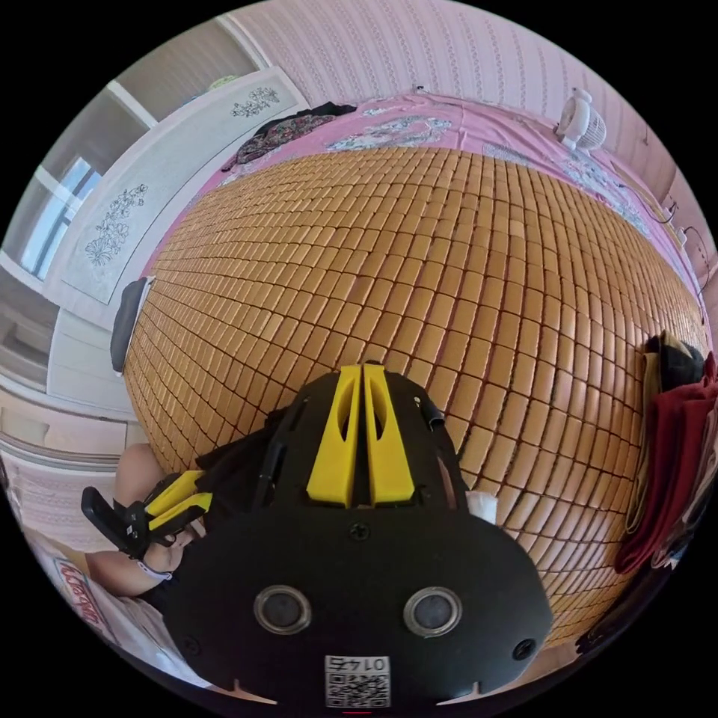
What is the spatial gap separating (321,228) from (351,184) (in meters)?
0.134

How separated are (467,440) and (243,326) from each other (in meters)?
0.327

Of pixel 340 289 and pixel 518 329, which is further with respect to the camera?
pixel 340 289

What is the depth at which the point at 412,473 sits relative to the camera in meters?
0.062

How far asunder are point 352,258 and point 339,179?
25.5 centimetres

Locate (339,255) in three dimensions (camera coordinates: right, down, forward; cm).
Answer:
(-3.0, -15.7, 27.3)

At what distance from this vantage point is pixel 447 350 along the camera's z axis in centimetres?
20.1

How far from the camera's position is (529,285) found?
18.7 cm

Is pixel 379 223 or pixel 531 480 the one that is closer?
pixel 531 480

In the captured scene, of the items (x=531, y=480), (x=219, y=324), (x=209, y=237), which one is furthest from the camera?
(x=209, y=237)

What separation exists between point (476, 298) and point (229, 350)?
34.0 cm

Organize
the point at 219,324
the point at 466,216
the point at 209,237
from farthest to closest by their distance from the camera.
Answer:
1. the point at 209,237
2. the point at 219,324
3. the point at 466,216

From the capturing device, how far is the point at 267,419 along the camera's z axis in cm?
23.3

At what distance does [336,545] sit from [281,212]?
1.645ft

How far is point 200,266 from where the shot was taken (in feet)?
1.292

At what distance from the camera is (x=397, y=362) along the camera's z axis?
213mm

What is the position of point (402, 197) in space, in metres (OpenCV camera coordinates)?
(0.068, -0.272, 0.271)

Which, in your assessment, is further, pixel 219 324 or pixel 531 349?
pixel 219 324

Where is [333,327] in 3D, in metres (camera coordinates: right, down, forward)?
(-0.033, -0.045, 0.246)

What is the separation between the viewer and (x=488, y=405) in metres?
0.174

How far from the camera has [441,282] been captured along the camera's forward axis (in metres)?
0.222

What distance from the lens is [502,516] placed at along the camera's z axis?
0.142 meters

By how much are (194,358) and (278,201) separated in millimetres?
382
